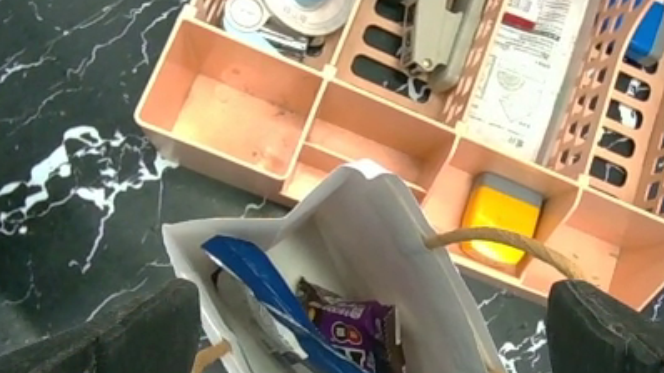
Give the straight-line distance between the bag located at 381,232 and the tool tip.
[A] 9 cm
[B] 15 cm
[B]
